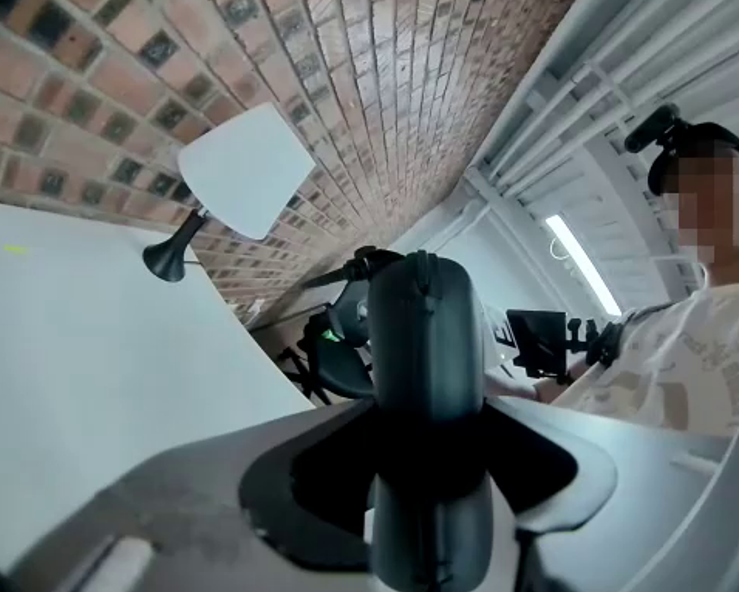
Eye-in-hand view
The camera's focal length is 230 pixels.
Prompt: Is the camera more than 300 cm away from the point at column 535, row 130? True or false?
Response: false

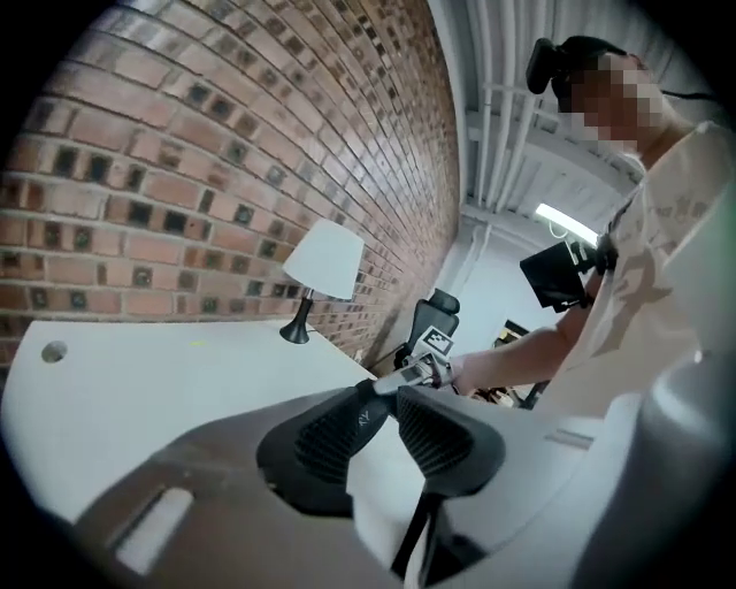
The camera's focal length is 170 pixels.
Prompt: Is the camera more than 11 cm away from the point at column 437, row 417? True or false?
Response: false

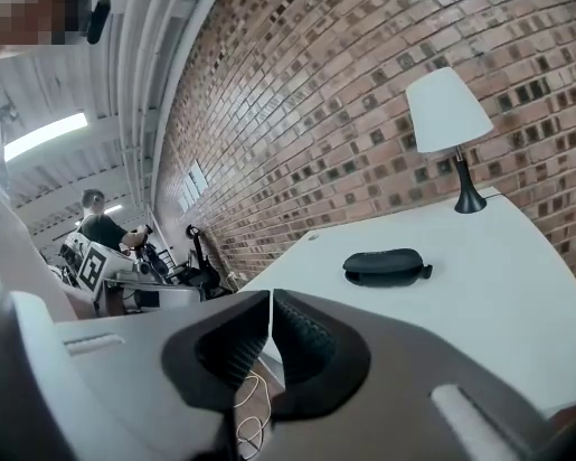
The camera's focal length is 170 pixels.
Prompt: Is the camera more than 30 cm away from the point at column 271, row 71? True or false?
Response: true

